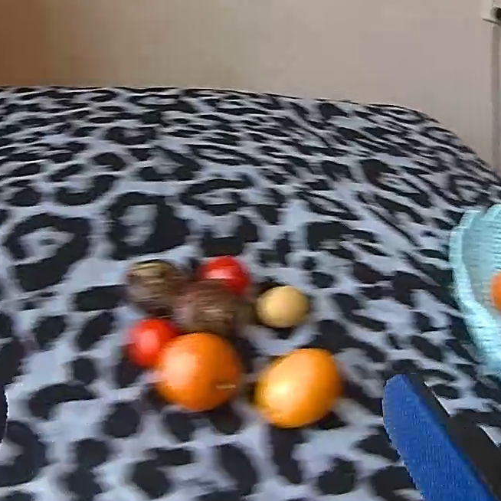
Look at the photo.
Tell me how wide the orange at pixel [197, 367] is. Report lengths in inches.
Approx. 1.7 in

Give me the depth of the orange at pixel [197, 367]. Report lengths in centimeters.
Approx. 22.1 cm

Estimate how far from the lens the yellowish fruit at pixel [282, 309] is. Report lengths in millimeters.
Approx. 278 mm

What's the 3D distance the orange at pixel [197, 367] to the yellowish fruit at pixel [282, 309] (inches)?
Approx. 3.1 in

